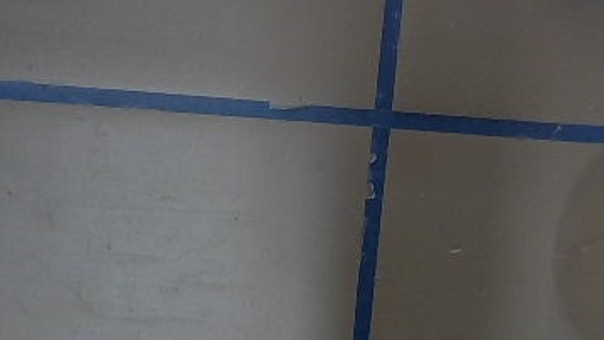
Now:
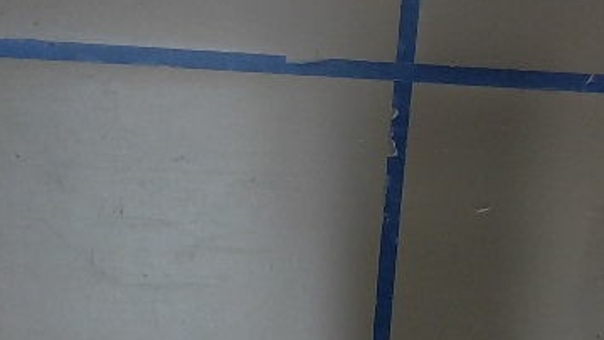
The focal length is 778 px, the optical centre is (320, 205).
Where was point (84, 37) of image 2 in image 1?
[77, 81]
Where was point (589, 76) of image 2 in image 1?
[558, 125]
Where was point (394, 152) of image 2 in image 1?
[372, 194]
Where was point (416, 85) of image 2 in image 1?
[393, 131]
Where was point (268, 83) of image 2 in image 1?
[252, 127]
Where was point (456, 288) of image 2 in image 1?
[430, 325]
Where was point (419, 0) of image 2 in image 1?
[397, 52]
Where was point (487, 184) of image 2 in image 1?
[460, 226]
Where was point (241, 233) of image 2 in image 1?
[224, 270]
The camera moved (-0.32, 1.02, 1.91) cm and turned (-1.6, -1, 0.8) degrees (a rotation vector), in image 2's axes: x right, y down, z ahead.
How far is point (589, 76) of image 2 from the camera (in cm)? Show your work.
Same point in image 1: (558, 125)
Lens distortion: small
Without the rotation = (558, 125) rotated by (1.6, 1, -0.8) degrees = (572, 99)
Parallax in y = 99 - 76 = 23 px
Pixels from centre = 99 - 205 = -106 px
Depth = (focal length · move down - pixels from centre · move ahead) / parallax = (778 · 1.02 - (-106) · 1.91) / 23 = (793.56 - (-202.46)) / 23 = 996.02 / 23 = 43.3 cm
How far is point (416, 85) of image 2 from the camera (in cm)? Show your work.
Same point in image 1: (393, 131)
Lens distortion: small
Without the rotation = (393, 131) rotated by (1.6, 1, -0.8) degrees = (406, 108)
Parallax in y = 108 - 85 = 23 px
Pixels from centre = 108 - 205 = -97 px
Depth = (focal length · move down - pixels from centre · move ahead) / parallax = (778 · 1.02 - (-97) · 1.91) / 23 = (793.56 - (-185.27)) / 23 = 978.83 / 23 = 42.6 cm
